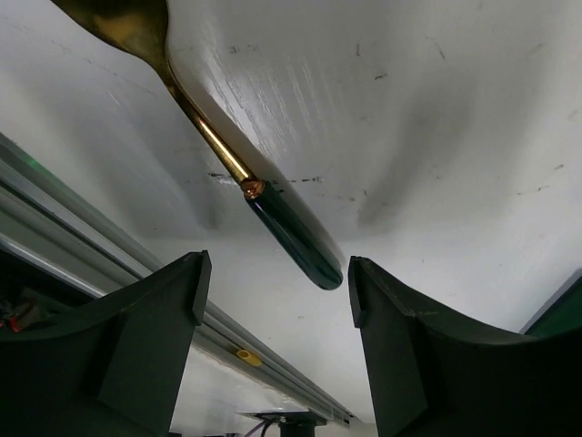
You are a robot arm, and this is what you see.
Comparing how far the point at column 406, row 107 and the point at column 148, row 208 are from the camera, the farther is the point at column 148, row 208.
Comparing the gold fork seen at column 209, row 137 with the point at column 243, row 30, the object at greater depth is the gold fork seen at column 209, row 137.
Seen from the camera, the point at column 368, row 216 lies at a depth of 5.8 in.
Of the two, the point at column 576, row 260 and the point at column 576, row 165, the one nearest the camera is the point at column 576, row 165.
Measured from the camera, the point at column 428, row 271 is 7.4 in away.
